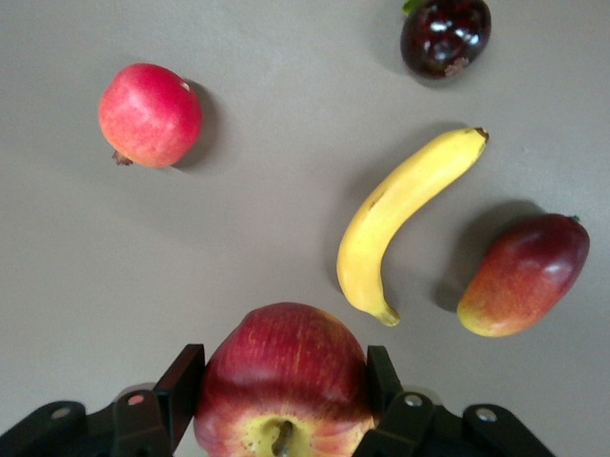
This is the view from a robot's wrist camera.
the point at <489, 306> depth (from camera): 30 cm
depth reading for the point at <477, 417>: 10 cm
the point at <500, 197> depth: 32 cm
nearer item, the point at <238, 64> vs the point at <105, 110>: the point at <105, 110>
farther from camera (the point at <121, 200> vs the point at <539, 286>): the point at <121, 200>
